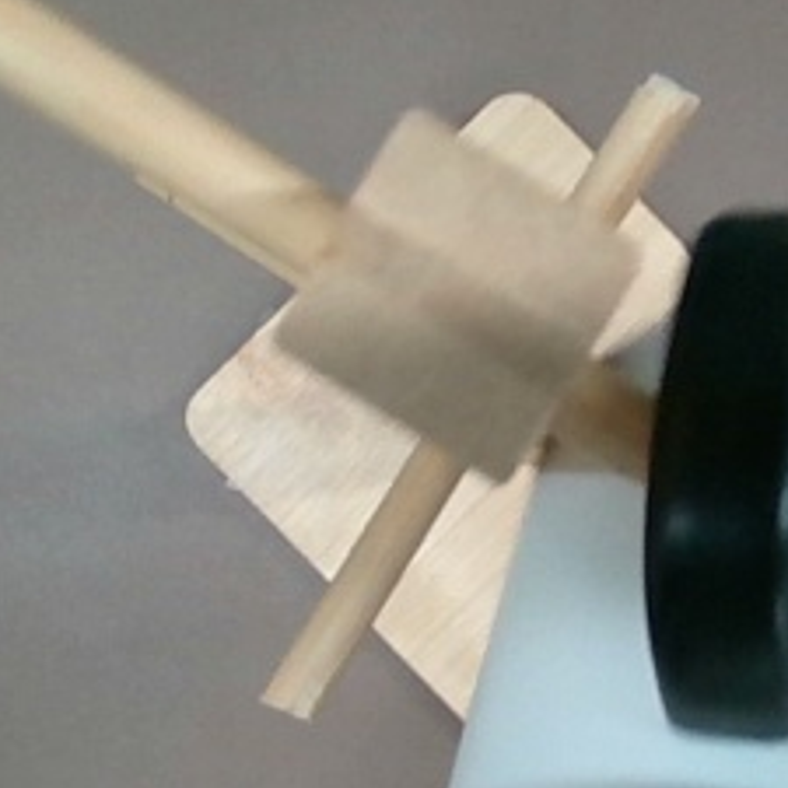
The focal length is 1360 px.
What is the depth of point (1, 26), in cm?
13.5
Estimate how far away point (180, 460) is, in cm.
46.1
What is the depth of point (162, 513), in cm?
46.2
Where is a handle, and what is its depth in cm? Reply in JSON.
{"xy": [733, 485], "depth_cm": 13.1}
